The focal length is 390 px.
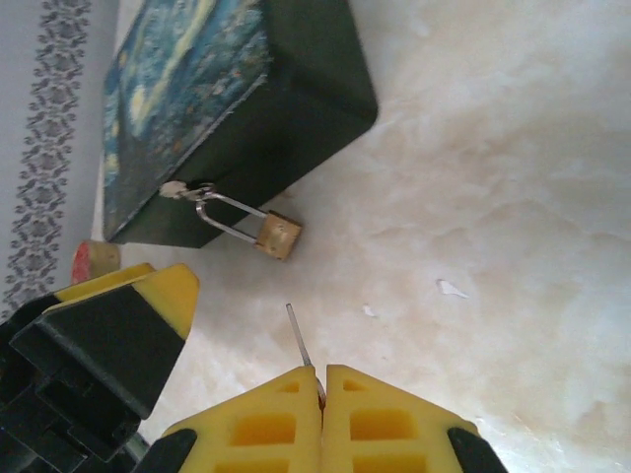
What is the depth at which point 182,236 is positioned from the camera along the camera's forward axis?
0.341 metres

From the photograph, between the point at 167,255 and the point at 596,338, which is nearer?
the point at 596,338

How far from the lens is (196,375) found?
0.365 meters

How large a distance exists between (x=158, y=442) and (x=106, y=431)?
0.127m

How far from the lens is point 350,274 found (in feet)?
0.788

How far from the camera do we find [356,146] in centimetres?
24.7

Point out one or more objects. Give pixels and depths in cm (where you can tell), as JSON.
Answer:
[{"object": "padlock", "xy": [278, 237], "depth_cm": 26.8}, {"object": "key", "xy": [298, 336]}, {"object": "red disc", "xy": [94, 258], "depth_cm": 52.9}]

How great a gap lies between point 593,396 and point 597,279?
0.147 feet

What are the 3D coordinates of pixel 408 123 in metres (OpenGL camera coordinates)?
(0.053, 0.067, -0.220)

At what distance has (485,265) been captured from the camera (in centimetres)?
18.1

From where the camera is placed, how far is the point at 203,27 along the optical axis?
0.747ft

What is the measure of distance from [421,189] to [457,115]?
4.2 cm

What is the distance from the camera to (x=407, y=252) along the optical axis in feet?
0.697

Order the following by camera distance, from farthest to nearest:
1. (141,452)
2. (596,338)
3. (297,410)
1. (141,452)
2. (596,338)
3. (297,410)

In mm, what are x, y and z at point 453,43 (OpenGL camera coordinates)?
(73, 105, -204)

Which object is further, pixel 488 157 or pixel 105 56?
pixel 105 56

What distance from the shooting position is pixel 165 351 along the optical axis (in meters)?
0.168

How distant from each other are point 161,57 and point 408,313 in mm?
241
